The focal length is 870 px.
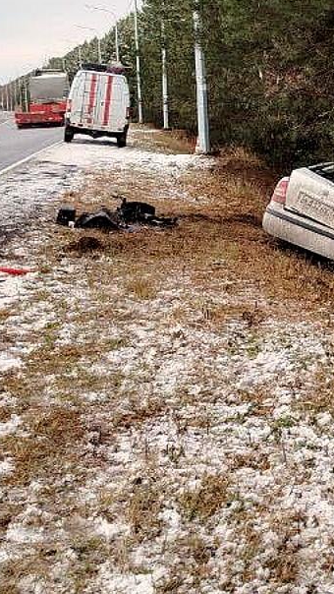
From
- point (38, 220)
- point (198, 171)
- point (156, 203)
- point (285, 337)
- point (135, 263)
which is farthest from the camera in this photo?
point (198, 171)

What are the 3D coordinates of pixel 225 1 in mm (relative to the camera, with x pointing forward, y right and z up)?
(13267, 910, 4620)

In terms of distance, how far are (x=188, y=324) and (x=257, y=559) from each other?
3647mm

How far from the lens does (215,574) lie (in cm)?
413

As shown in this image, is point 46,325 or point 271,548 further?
point 46,325

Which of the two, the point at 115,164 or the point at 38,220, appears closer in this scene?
the point at 38,220

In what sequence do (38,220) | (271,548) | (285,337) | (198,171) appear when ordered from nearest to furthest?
(271,548), (285,337), (38,220), (198,171)

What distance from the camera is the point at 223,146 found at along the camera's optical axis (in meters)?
30.5

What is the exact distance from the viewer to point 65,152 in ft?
82.3

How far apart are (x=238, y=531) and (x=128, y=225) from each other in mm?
8203

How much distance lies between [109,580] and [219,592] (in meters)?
0.49

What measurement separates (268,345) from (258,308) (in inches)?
48.2

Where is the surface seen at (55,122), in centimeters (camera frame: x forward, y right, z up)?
(4886, -631, 985)

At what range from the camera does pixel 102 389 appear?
246 inches

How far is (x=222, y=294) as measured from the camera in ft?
29.3

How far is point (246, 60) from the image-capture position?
1691cm

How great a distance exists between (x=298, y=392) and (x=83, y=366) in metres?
1.61

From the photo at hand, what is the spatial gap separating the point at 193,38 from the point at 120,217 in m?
7.85

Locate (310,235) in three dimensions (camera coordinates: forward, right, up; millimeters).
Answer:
(10241, 1700, 727)

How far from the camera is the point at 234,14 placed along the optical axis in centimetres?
1321

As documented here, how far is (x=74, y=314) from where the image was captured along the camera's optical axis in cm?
797

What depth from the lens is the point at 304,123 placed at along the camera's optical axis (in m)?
15.4
